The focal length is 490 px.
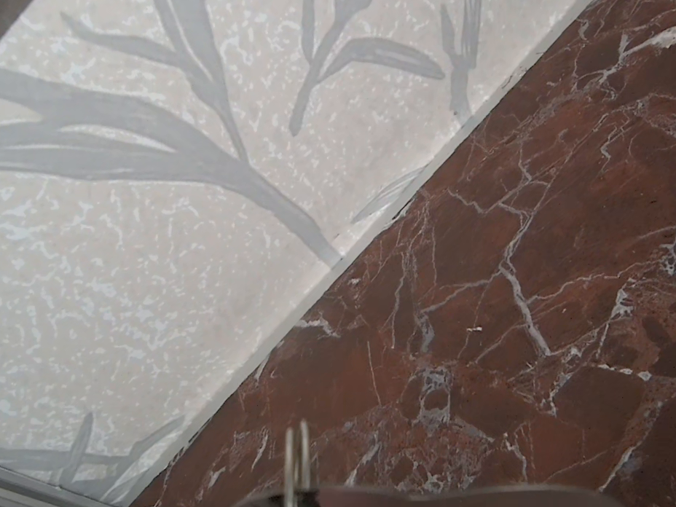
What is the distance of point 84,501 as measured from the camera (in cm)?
53.4

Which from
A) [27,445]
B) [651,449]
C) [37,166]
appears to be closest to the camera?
[651,449]

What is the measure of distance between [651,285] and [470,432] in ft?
0.482

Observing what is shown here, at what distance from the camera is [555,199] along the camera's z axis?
412mm

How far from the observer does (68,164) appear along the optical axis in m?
0.396

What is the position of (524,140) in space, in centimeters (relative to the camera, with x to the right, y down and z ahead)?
(16.7, -9.6, 46.4)

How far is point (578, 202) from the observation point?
40.0 cm

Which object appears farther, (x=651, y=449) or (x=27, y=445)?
(x=27, y=445)

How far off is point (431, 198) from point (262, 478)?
0.295 meters

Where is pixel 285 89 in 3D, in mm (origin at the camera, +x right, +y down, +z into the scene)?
(-51, -144, 455)

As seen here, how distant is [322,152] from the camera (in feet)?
1.634

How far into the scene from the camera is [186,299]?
0.497 m

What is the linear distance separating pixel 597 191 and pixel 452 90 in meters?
0.198

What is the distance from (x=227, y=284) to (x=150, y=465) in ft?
0.754

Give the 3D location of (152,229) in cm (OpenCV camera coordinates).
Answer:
(-17.8, -2.2, 45.1)

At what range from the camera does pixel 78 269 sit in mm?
435

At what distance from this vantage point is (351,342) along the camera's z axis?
1.511 ft

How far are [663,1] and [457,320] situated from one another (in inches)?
12.67

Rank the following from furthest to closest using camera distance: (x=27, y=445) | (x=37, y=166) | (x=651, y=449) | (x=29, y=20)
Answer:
(x=27, y=445)
(x=37, y=166)
(x=29, y=20)
(x=651, y=449)

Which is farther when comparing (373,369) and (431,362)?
(373,369)

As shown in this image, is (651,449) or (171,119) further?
(171,119)

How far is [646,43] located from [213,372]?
50.9 cm

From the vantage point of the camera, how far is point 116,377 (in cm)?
49.7
